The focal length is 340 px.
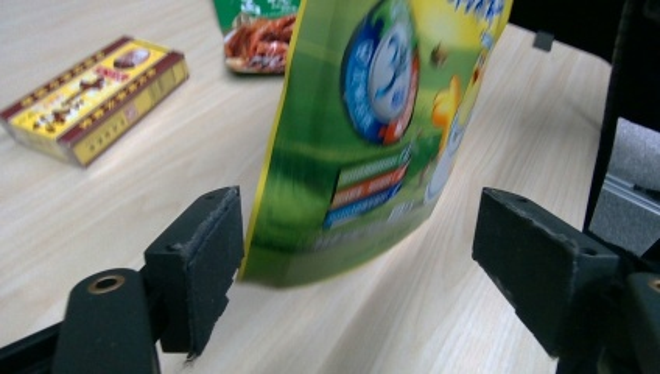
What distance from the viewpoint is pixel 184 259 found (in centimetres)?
6.4

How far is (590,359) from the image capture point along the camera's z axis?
0.069 meters

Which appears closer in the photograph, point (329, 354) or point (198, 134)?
point (329, 354)

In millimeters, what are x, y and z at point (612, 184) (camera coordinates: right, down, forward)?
(924, -9, 1097)

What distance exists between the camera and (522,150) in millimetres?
288

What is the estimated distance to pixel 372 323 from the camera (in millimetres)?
186

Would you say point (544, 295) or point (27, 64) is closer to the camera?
point (544, 295)

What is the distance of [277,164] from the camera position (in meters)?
0.097

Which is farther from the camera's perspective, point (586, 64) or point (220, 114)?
point (586, 64)

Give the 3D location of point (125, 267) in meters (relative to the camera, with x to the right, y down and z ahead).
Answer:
(-0.116, 0.045, 0.189)

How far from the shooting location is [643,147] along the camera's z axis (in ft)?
4.039

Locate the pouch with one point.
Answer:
[374,117]

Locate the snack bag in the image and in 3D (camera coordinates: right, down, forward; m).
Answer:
(259, 35), at (-0.070, -0.150, 0.332)

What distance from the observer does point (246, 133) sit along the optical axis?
10.40 inches

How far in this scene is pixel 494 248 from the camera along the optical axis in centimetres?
8.9

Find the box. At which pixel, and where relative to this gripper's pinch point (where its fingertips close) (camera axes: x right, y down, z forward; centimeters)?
[95, 97], offset (-17.6, -7.1, 12.4)

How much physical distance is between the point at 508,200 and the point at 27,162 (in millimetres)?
287

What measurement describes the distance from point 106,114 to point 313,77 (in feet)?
0.674

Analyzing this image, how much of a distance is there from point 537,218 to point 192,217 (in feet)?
0.259

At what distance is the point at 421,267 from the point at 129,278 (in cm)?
17.7
